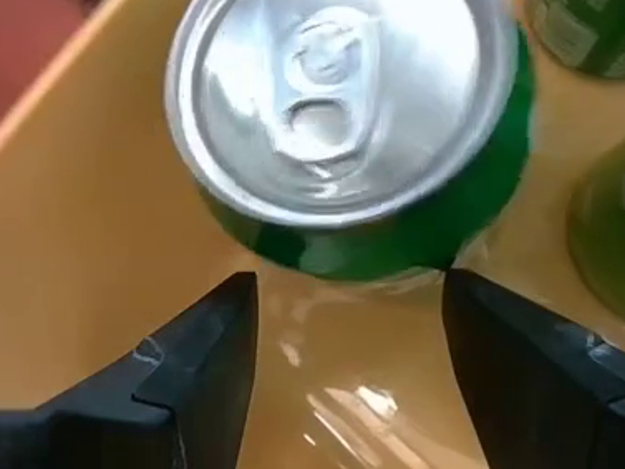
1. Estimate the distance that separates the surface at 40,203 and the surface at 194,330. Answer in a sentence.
The direct distance between the surface at 40,203 and the surface at 194,330 works out to 2.4 inches.
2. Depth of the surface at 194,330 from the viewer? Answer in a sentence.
From where the picture was taken, the surface at 194,330 is about 3.1 inches away.
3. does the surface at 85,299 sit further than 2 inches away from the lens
yes
